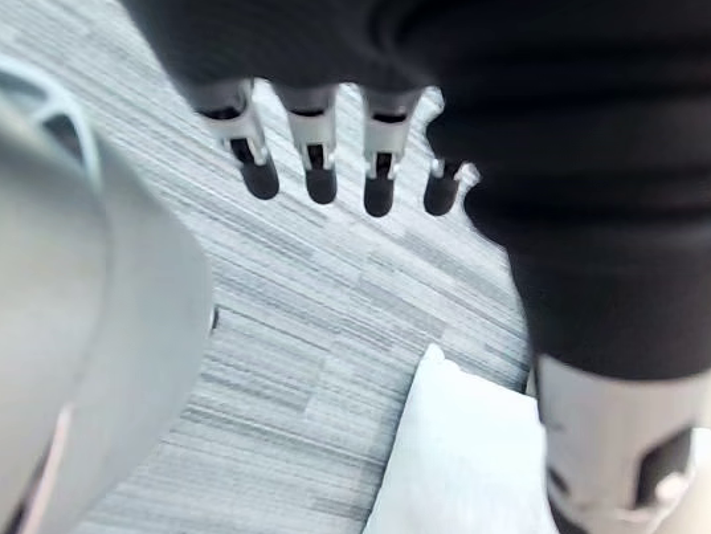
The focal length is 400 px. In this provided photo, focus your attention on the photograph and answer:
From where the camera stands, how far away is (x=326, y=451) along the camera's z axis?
1.825ft

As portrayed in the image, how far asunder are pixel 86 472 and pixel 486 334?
61.9 centimetres

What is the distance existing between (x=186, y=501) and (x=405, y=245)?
1.457 feet

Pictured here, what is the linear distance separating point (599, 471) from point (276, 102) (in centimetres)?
56.8

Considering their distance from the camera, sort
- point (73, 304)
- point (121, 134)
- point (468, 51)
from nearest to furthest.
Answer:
point (468, 51), point (73, 304), point (121, 134)

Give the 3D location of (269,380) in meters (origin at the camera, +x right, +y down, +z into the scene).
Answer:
(-0.113, 0.150, 0.528)

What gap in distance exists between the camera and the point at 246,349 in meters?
0.52

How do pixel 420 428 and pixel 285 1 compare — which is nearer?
pixel 285 1

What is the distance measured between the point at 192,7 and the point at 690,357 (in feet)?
0.26

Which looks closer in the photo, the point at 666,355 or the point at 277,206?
the point at 666,355

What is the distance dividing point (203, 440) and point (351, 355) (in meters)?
0.22

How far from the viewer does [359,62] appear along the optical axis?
0.06 metres

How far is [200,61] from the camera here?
7.3cm

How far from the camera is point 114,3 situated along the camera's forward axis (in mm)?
475

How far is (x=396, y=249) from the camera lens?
0.62 meters

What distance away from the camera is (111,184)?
0.19 metres

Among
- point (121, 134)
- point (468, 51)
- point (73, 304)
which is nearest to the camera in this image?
point (468, 51)

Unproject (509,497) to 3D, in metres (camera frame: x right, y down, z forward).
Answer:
(0.175, 0.262, 0.443)

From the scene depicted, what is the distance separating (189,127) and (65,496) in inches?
17.25

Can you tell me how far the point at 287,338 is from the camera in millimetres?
540

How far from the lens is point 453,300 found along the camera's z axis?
658 mm

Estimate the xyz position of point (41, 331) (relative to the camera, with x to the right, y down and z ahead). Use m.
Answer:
(-0.103, 0.021, 0.135)
